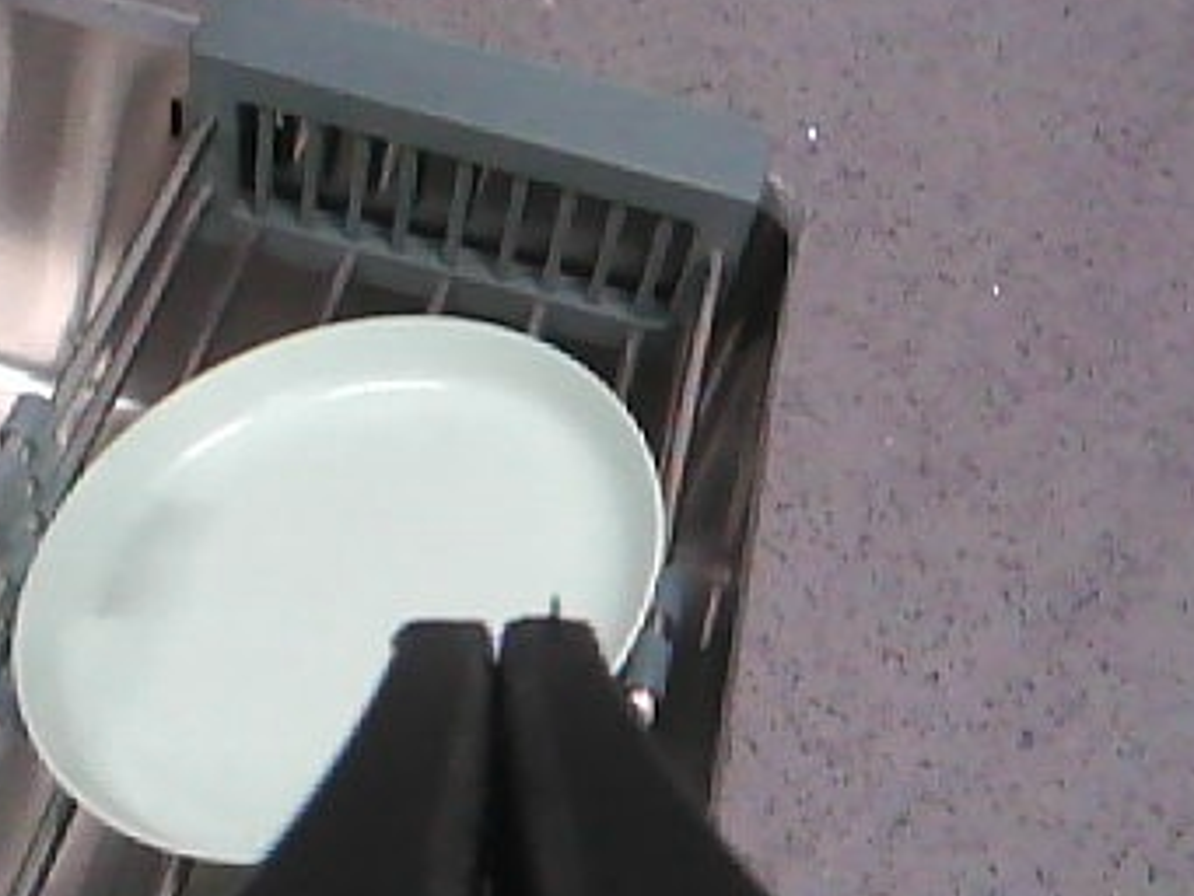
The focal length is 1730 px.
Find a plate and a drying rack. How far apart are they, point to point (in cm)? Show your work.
Plate: pixel (351, 481), depth ≈ 51.5 cm
Drying rack: pixel (428, 176), depth ≈ 58.1 cm
Difference in the image plane ≈ 9.8 cm
Depth difference = 58.1 − 51.5 = 6.6 cm
Distance = √(difference in the image plane² + depth difference²) = √(9.8² + 6.6²) = 11.8 cm
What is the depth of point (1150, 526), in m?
0.483
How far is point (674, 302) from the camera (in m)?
0.587
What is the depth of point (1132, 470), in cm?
49.6
